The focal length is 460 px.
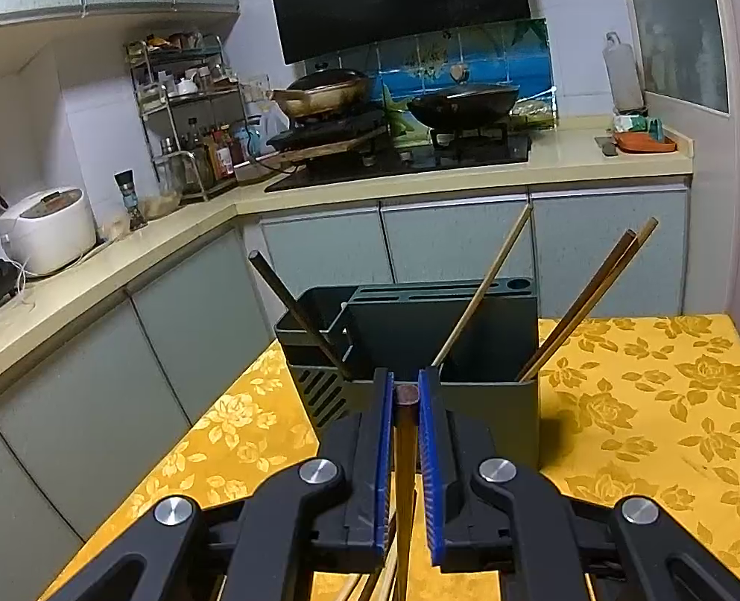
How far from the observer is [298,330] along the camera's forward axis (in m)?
0.370

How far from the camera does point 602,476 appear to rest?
13.64 inches

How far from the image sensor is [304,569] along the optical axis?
60 millimetres

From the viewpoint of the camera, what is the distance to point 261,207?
1230mm

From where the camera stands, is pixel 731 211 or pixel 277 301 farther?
pixel 277 301

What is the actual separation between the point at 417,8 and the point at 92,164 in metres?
1.117

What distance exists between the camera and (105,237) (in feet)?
3.946

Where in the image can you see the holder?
(498,418)

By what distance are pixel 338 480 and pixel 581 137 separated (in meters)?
1.349

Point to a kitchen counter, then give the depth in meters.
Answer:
(28, 313), 0.771 meters

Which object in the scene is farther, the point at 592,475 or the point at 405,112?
the point at 405,112

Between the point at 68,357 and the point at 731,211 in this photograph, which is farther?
the point at 68,357

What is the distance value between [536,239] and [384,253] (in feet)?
1.262

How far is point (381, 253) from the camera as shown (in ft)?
3.855

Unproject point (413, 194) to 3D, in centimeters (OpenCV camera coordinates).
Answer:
(10.1, -25.1, 105.9)

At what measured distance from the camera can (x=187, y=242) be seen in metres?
1.084

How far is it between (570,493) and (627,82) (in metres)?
1.266

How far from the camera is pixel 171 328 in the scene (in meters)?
1.051

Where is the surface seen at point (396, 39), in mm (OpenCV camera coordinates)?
(79, -890, 1389)
